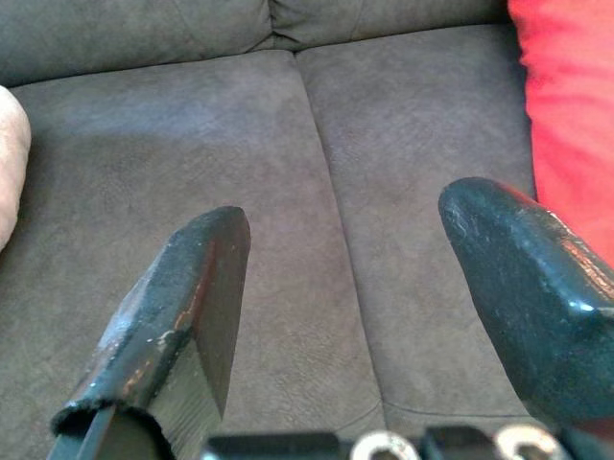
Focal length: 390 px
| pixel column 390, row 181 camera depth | 40.0 cm |
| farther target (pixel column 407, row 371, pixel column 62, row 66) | Pixel column 62, row 66 |
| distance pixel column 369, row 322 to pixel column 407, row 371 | 5.1 cm |
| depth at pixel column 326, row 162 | 42.9 cm |
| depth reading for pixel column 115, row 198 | 37.4 cm |
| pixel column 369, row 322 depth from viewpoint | 34.4 cm |
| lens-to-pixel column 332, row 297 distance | 34.8 cm |
